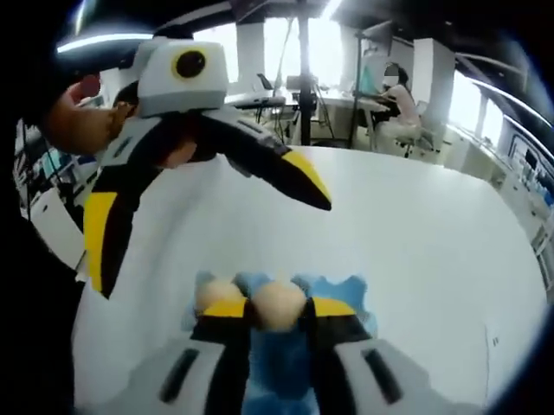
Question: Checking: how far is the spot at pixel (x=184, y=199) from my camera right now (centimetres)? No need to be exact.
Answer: 27 centimetres

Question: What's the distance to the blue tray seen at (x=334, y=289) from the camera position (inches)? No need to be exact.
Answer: 6 inches

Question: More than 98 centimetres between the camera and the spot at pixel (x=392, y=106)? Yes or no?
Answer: yes

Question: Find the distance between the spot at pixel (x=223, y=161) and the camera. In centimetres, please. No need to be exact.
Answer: 38 centimetres

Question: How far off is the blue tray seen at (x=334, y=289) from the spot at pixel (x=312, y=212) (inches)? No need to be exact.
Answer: 5 inches

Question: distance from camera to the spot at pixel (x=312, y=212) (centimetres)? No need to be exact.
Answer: 25 centimetres

